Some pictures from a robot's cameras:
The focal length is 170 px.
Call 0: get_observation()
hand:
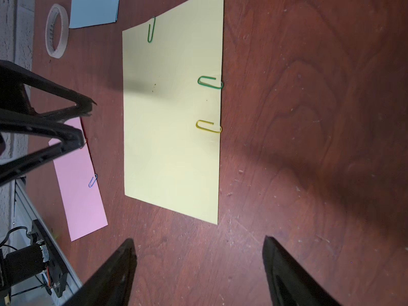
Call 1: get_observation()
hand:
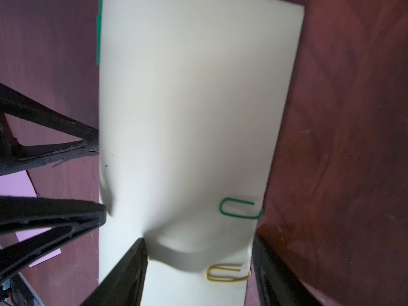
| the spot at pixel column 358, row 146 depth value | 7.0 cm |
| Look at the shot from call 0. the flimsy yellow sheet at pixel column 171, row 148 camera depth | 19.4 cm |
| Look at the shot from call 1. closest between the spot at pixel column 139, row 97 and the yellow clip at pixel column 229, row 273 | the spot at pixel column 139, row 97 |
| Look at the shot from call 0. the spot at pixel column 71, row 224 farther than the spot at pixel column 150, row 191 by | 12.5 cm |
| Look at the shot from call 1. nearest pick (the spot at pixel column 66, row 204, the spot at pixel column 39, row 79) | the spot at pixel column 66, row 204 |
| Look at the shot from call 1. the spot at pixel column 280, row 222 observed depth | 8.9 cm |
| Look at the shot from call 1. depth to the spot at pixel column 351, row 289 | 8.1 cm |
